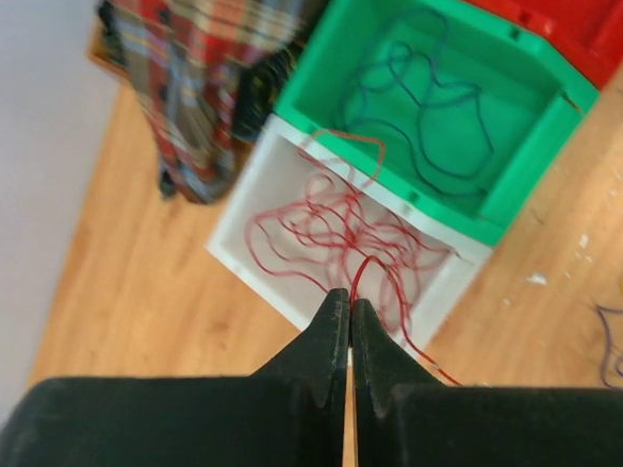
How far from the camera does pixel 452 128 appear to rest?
351 millimetres

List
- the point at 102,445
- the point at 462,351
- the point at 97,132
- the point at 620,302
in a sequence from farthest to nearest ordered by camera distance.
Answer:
1. the point at 97,132
2. the point at 462,351
3. the point at 620,302
4. the point at 102,445

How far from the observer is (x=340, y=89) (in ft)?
1.21

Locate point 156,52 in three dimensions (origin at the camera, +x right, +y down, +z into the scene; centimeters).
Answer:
(-12.4, -14.5, 38.3)

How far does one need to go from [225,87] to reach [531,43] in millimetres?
209

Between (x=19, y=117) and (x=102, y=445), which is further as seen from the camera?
(x=19, y=117)

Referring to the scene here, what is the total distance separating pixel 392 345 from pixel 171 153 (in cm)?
37.3

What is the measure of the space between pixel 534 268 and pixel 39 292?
55.9 centimetres

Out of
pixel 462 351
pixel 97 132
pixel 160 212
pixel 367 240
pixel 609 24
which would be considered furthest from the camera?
pixel 97 132

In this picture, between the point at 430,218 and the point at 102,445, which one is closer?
the point at 102,445

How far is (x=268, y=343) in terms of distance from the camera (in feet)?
1.46

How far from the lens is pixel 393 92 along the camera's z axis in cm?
37.3

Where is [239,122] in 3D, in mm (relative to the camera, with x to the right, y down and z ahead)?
(-58, -90, 384)

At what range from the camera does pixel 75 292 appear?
58.0 centimetres

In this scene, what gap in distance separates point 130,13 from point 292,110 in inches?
6.23

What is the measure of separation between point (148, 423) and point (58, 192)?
0.58 meters

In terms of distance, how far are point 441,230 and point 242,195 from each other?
0.507 feet

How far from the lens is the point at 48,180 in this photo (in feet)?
1.72

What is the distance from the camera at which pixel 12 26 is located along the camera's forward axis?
43.1 centimetres

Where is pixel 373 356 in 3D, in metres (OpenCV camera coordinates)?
(0.012, 0.025, 0.091)

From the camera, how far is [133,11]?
370 millimetres

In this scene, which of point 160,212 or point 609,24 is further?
point 160,212

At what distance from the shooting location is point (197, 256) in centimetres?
48.5
